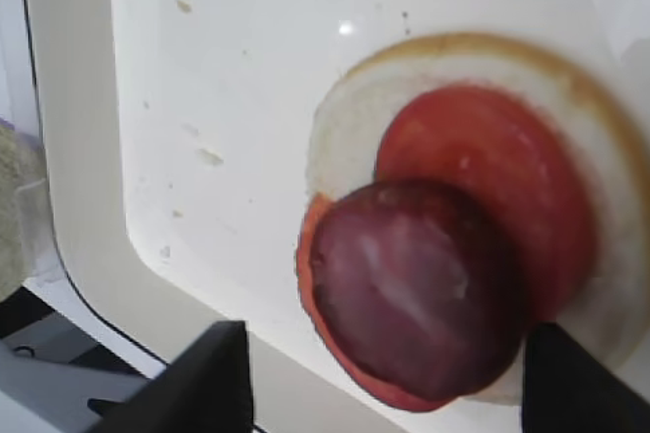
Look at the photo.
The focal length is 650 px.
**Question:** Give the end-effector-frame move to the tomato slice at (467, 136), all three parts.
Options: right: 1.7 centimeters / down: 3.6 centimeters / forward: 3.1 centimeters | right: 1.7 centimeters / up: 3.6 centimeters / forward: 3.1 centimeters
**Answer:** right: 1.7 centimeters / up: 3.6 centimeters / forward: 3.1 centimeters

